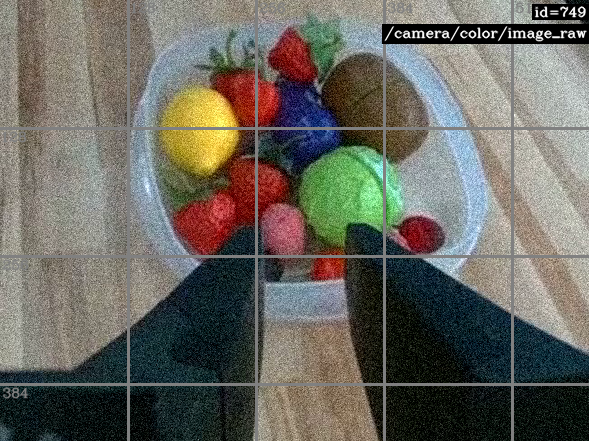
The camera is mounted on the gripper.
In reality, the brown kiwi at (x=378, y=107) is forty-five millimetres wide.
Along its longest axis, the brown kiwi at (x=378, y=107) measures sixty-four millimetres.
